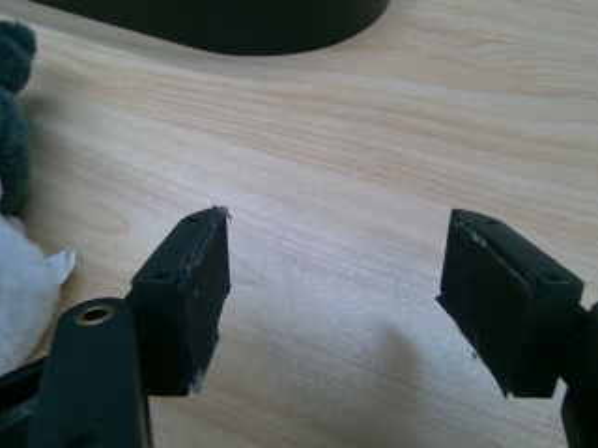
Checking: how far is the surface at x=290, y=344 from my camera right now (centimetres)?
12 cm or so.
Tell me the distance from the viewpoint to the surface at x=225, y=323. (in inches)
Approximately 5 in.
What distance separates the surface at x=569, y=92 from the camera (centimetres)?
18 cm.
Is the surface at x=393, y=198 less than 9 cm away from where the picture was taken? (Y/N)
N
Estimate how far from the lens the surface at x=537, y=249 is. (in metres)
0.08 m.
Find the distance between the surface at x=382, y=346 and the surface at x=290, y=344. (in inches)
I'd say 1 in.
